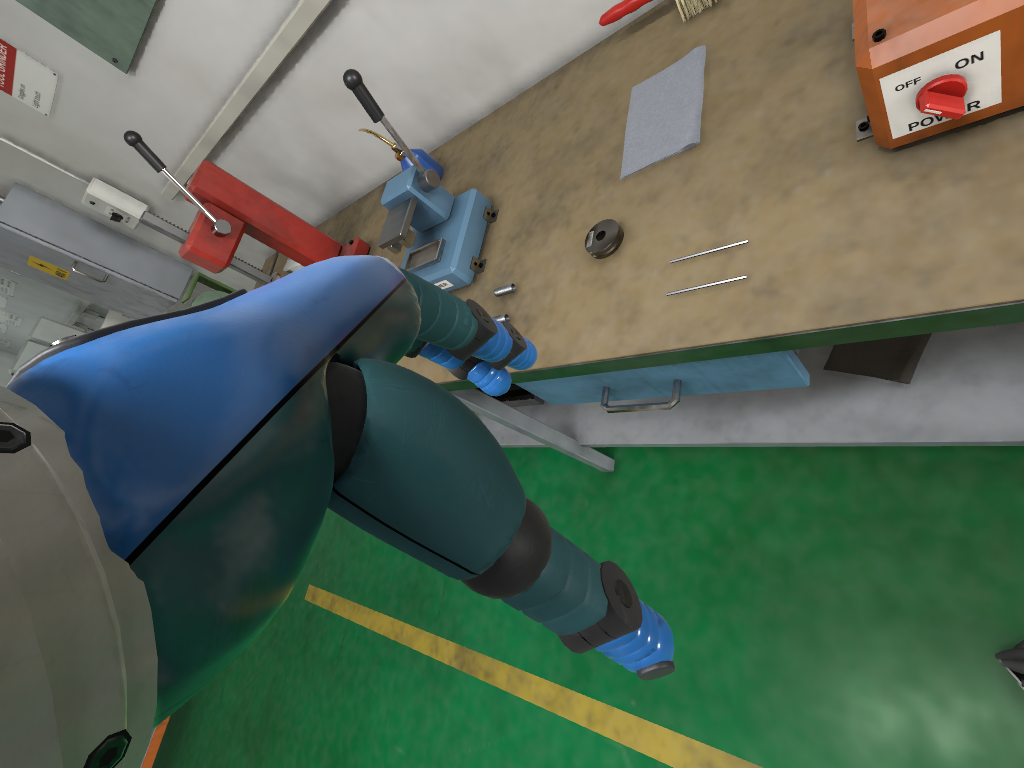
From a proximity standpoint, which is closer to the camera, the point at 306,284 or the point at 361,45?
the point at 306,284

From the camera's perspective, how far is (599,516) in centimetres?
151.9

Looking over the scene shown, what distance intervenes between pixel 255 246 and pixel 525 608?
231.8cm

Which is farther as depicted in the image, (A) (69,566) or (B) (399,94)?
(B) (399,94)

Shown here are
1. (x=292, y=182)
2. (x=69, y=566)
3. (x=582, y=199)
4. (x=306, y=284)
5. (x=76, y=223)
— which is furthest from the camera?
(x=76, y=223)

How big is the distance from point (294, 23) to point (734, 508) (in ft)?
4.95

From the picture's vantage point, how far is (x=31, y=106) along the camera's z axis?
152.0 cm

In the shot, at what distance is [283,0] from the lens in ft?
3.46

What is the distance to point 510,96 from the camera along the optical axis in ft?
3.83

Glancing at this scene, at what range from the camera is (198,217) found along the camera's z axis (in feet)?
3.76

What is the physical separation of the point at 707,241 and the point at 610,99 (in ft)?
1.39

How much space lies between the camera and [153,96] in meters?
1.39

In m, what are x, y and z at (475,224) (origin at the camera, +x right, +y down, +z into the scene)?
(-0.072, -0.315, 0.989)

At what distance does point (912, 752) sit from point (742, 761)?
0.32m

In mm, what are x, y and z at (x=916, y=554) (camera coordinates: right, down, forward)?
(813, 343, 1006)

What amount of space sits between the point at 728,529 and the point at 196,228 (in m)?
1.46

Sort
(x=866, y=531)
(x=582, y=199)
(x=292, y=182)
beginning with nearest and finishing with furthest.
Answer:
1. (x=582, y=199)
2. (x=866, y=531)
3. (x=292, y=182)

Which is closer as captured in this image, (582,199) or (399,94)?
(582,199)

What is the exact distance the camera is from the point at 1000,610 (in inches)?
35.52

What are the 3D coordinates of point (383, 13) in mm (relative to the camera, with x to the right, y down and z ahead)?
(-267, -769, 1039)

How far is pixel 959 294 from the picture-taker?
1.453 ft

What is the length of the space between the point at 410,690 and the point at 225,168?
187.5 centimetres

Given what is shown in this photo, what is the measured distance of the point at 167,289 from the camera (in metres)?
2.30
